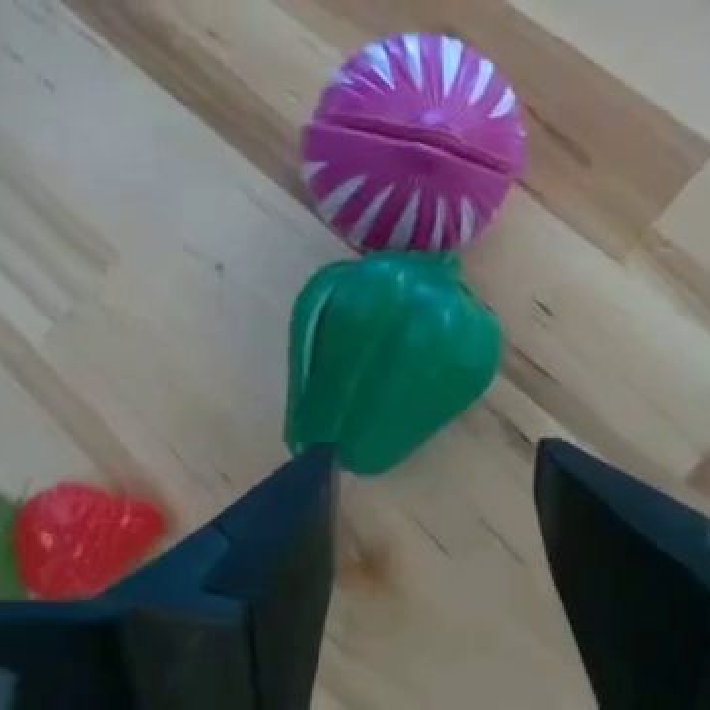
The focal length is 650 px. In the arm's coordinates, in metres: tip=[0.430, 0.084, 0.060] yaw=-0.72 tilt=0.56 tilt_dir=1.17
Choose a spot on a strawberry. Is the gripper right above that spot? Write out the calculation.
Strawberry: pixel (89, 537)
Spot straight below the gripper: (475, 470)
Gap right in the image ≈ -0.096 m
Gap up in the image ≈ -0.018 m
Image right, in the arm's axes = (cos(yaw), sin(yaw)) = (cos(-0.72), sin(-0.72)) = (0.752, -0.659)
Image up, in the arm's axes = (-sin(yaw), cos(yaw)) = (0.659, 0.752)
Move = gap right × image right + gap up × image up = -0.096 × (0.752, -0.659) + (-0.018) × (0.659, 0.752) = (-0.084, 0.050) m
New position = tip + move = (0.430, 0.084) + (-0.084, 0.050) = (0.346, 0.134) m
Length of the move = √((-0.084)² + 0.050²) = 0.098 m
Lined up (within 0.02 m)? 0.098 ≥ 0.02, so no
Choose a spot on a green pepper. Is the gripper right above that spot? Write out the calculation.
Green pepper: pixel (393, 365)
Spot straight below the gripper: (475, 470)
Gap right in the image ≈ -0.014 m
Gap up in the image ≈ 0.022 m
Image right, in the arm's axes = (cos(yaw), sin(yaw)) = (cos(-0.72), sin(-0.72)) = (0.752, -0.659)
Image up, in the arm's axes = (-sin(yaw), cos(yaw)) = (0.659, 0.752)
Move = gap right × image right + gap up × image up = -0.014 × (0.752, -0.659) + 0.022 × (0.659, 0.752) = (0.004, 0.026) m
New position = tip + move = (0.430, 0.084) + (0.004, 0.026) = (0.434, 0.110) m
Length of the move = √(0.004² + 0.026²) = 0.026 m
Lined up (within 0.02 m)? 0.026 ≥ 0.02, so no
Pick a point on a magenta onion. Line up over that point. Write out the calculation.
Magenta onion: pixel (413, 144)
Spot straight below the gripper: (475, 470)
Gap right in the image ≈ -0.009 m
Gap up in the image ≈ 0.071 m
Image right, in the arm's axes = (cos(yaw), sin(yaw)) = (cos(-0.72), sin(-0.72)) = (0.752, -0.659)
Image up, in the arm's axes = (-sin(yaw), cos(yaw)) = (0.659, 0.752)
Move = gap right × image right + gap up × image up = -0.009 × (0.752, -0.659) + 0.071 × (0.659, 0.752) = (0.040, 0.059) m
New position = tip + move = (0.430, 0.084) + (0.040, 0.059) = (0.470, 0.143) m
Length of the move = √(0.040² + 0.059²) = 0.071 m
Lined up before moving (within 0.02 m)? 0.071 ≥ 0.02, so no
